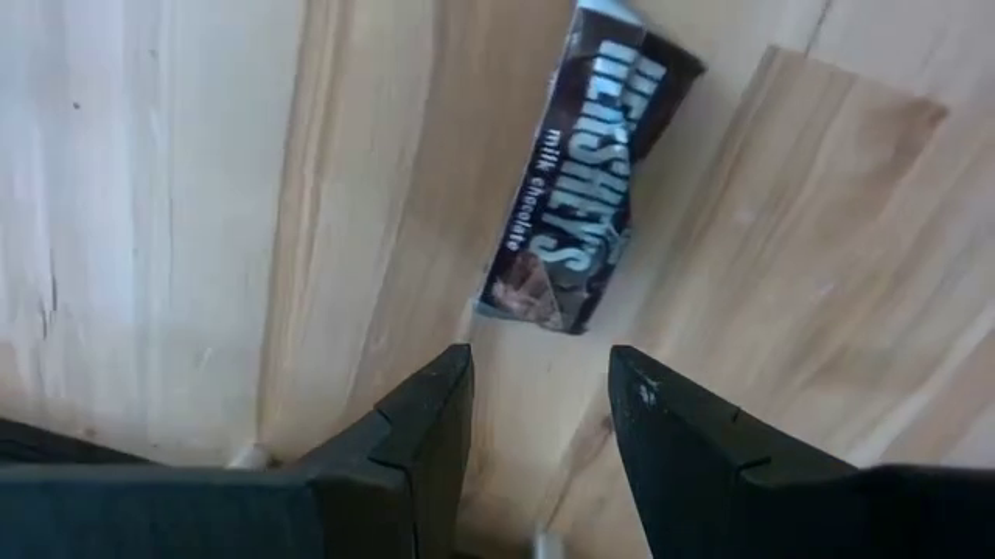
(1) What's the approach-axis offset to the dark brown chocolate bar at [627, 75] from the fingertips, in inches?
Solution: 0.3 in
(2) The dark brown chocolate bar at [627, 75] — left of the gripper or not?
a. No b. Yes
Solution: a.
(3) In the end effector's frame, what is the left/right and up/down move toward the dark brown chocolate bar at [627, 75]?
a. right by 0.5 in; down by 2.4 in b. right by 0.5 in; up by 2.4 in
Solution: b.
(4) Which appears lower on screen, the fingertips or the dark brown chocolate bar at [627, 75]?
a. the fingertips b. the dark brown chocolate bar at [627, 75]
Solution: a.
